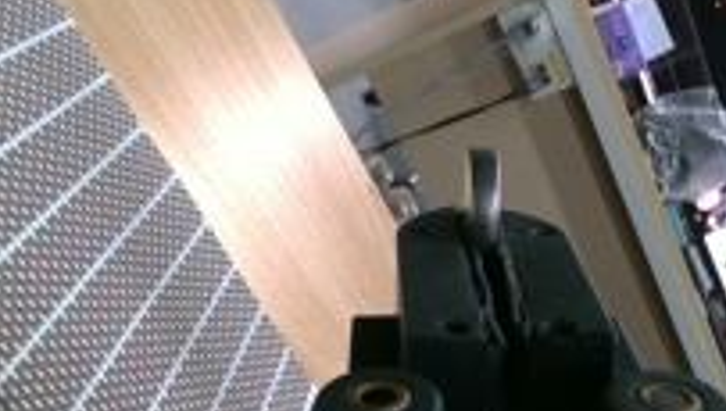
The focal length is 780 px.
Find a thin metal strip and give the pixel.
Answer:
(484,187)

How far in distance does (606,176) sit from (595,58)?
9.43 inches

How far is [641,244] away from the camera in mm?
1533

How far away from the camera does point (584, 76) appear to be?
1405mm

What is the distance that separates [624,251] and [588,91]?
35.6cm

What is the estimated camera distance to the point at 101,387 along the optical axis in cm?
13.5

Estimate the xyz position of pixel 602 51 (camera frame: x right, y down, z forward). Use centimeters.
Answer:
(43.7, -27.9, 140.0)

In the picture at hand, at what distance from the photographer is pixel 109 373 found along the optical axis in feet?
0.451

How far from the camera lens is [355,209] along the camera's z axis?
27.2 centimetres

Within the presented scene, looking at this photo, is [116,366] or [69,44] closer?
[116,366]

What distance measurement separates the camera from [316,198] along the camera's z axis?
24.7 cm

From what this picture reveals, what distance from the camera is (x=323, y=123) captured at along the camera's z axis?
0.277 meters

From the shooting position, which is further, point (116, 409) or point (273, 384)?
point (273, 384)

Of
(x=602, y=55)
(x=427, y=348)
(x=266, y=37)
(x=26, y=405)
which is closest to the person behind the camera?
(x=427, y=348)

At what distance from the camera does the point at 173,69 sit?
197 millimetres

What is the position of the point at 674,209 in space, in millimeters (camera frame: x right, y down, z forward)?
(687, 8, 1674)

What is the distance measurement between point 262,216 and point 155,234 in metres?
0.048

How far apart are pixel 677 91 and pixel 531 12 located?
544 millimetres
